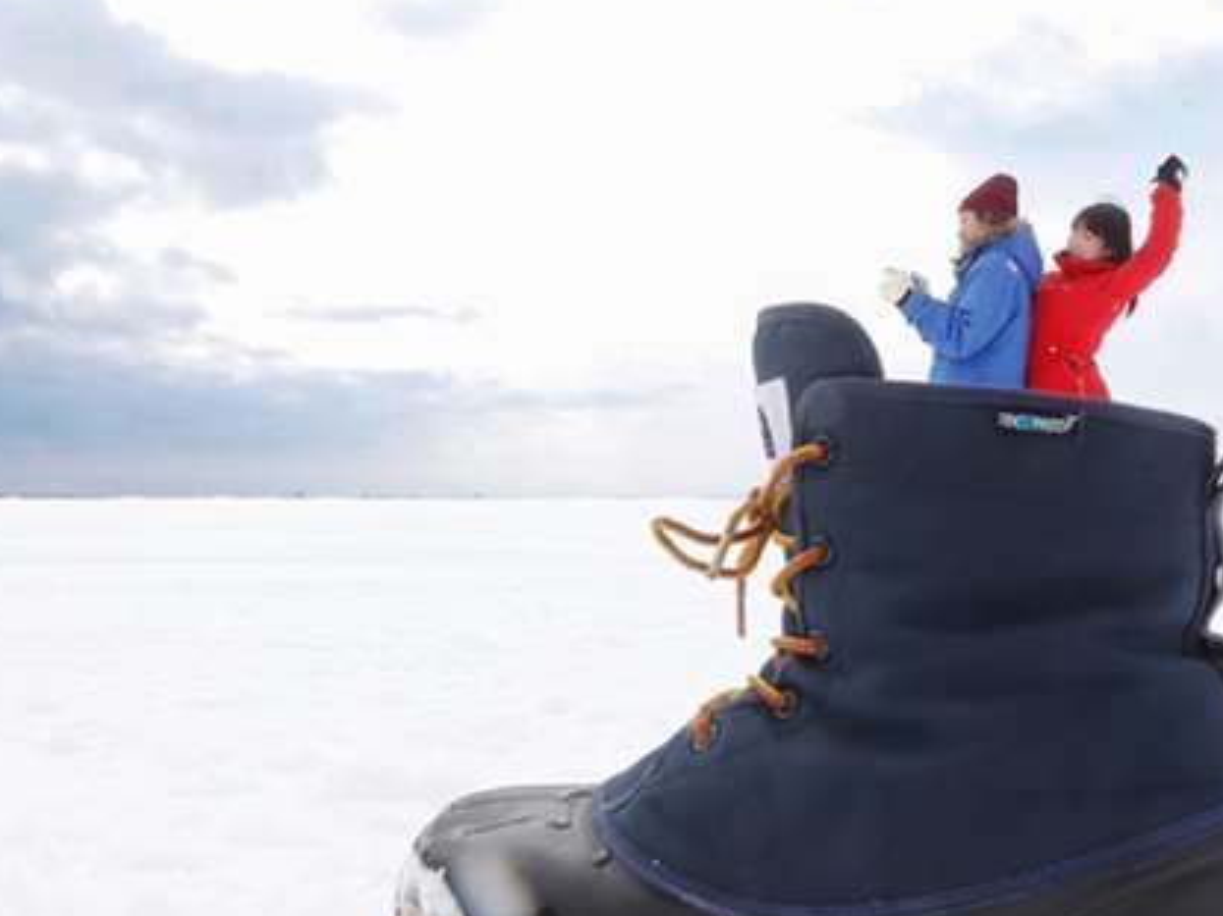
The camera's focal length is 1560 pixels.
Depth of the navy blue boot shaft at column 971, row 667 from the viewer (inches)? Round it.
20
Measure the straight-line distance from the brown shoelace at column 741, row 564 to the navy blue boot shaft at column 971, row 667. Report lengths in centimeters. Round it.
10
